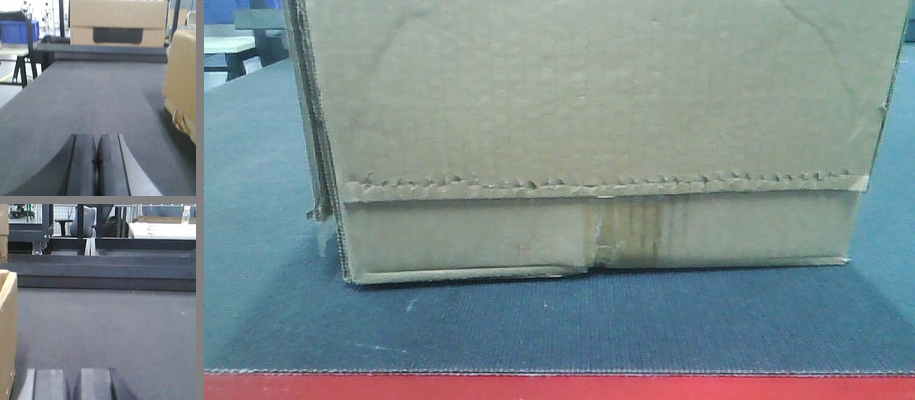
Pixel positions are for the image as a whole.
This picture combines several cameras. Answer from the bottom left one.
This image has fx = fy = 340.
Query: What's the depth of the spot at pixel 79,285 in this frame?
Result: 1056 millimetres
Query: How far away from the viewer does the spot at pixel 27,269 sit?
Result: 1025 millimetres
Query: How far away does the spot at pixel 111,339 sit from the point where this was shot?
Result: 755 millimetres
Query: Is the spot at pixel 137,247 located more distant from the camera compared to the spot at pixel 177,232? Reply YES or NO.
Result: NO
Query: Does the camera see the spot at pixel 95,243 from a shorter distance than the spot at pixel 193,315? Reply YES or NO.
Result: NO
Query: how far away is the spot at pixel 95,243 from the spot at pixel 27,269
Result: 848 millimetres
